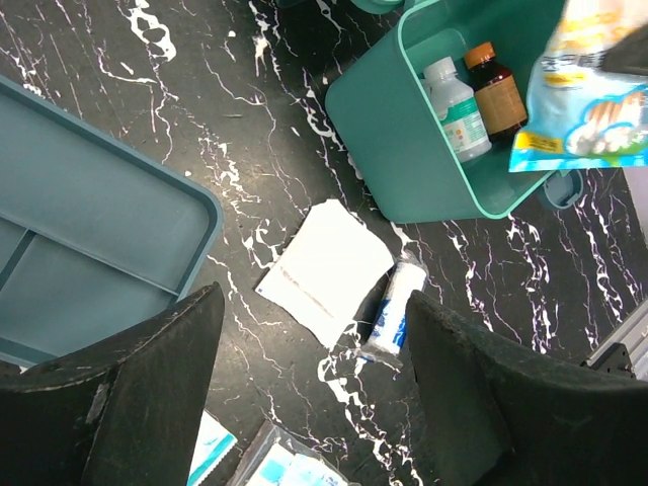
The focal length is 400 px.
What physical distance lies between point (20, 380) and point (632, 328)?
0.72m

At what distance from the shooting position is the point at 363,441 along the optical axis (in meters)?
0.38

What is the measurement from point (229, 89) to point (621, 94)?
0.28 m

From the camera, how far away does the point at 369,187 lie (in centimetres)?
37.7

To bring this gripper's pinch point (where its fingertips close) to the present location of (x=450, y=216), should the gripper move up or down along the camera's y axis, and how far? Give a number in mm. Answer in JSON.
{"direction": "up", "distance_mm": 42}

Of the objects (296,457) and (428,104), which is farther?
(296,457)

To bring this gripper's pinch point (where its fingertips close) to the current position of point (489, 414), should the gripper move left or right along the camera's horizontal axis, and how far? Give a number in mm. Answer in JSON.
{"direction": "right", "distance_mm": 35}

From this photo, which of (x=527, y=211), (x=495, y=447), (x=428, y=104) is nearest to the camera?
(x=495, y=447)

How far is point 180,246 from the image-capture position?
0.31 metres

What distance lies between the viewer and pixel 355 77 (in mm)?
304

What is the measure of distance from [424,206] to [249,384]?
8.12 inches

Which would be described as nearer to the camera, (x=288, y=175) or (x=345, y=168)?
(x=288, y=175)

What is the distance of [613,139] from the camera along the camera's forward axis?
26.6 centimetres

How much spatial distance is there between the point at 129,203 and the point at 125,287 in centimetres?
6.2

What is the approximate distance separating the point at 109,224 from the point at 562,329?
52.8 cm

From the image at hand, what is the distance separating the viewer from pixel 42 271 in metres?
0.27

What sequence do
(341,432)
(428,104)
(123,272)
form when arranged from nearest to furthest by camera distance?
(428,104) → (123,272) → (341,432)

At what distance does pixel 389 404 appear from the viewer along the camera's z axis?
0.39 meters

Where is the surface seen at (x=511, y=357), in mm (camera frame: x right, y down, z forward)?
(40, 23, 81)

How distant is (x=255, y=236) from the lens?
1.105 ft

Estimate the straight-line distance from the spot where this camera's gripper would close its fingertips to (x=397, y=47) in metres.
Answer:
0.19

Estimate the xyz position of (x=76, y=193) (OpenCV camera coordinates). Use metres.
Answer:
(-0.171, -0.037, 0.280)

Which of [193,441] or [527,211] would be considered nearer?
[193,441]

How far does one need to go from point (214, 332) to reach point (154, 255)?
0.18m

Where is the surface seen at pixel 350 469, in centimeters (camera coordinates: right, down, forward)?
(3.2, 21.0, 37.1)

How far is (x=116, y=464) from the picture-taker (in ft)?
0.24

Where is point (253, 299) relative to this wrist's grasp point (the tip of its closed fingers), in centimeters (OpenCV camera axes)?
(-5.1, 2.6, 18.6)
